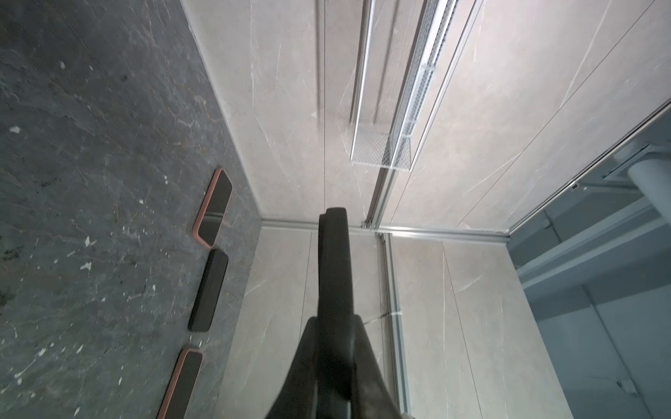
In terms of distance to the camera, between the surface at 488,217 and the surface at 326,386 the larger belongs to the surface at 488,217.
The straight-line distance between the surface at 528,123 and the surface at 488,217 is 395 millimetres.
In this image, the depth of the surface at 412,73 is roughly 428 millimetres.
